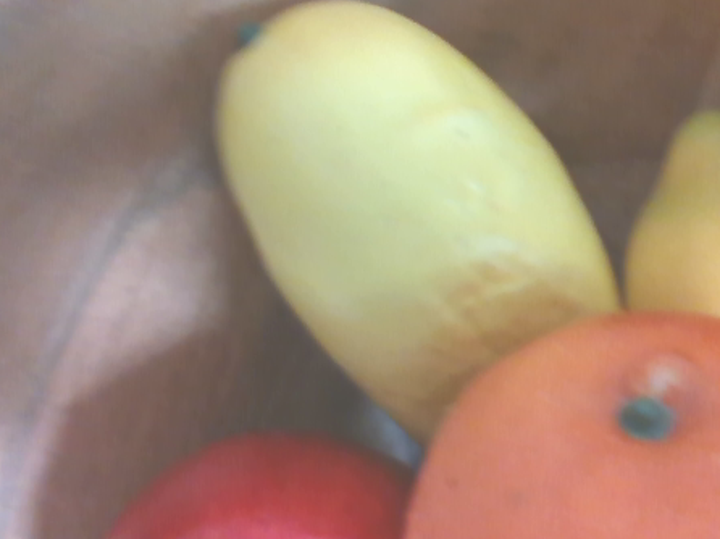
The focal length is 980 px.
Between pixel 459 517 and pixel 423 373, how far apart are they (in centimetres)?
3.2

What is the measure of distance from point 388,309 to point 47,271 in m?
0.072

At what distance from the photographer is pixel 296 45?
0.165 m

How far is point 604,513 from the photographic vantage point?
0.405 feet

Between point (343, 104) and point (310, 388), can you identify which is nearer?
point (343, 104)

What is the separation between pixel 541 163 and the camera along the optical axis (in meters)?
0.167

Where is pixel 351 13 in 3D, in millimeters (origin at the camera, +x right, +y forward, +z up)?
(-2, 170, 45)

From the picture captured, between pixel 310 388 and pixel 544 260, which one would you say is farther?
pixel 310 388

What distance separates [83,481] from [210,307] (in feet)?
0.141

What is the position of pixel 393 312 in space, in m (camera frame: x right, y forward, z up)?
(0.005, 0.162, -0.007)

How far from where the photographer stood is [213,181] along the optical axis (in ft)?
0.659

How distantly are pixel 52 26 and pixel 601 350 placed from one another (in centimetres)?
10.6

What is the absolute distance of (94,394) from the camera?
0.203 m

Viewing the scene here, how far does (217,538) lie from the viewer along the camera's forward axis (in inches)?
6.67

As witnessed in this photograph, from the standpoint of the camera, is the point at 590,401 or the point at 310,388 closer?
the point at 590,401

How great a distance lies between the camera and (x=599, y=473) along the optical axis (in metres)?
0.126

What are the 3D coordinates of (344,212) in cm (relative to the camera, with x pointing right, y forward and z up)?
(-0.3, 16.1, 0.9)

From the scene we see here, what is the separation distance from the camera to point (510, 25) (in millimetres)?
192

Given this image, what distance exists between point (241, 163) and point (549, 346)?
6.3 cm

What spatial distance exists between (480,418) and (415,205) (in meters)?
0.037

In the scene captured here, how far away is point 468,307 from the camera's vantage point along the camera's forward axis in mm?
159
